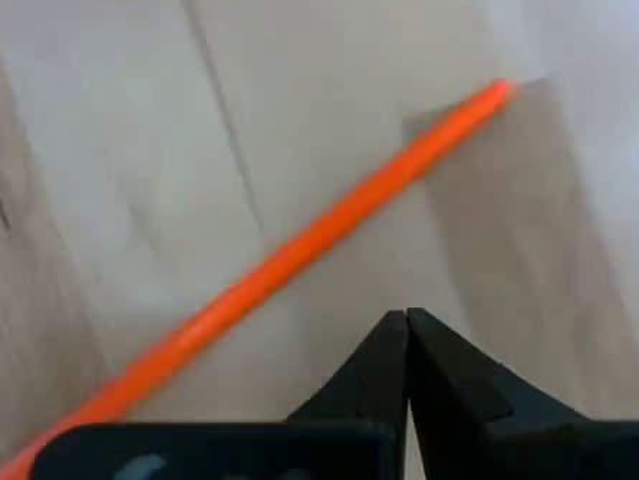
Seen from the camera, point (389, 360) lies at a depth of 3 inches.
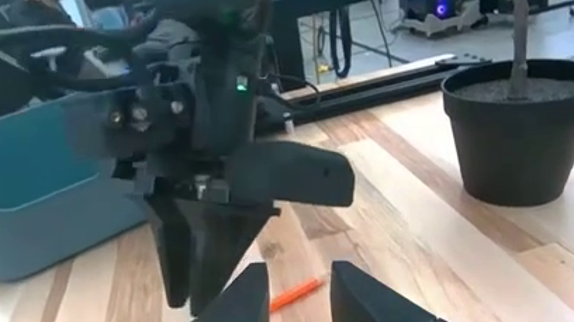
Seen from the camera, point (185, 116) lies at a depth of 9 inches.
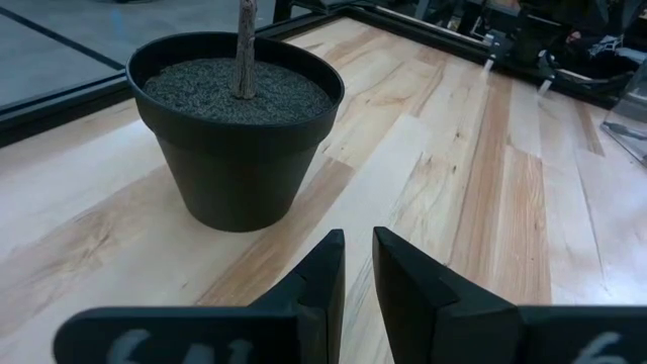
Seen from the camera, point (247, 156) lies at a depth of 6 inches.
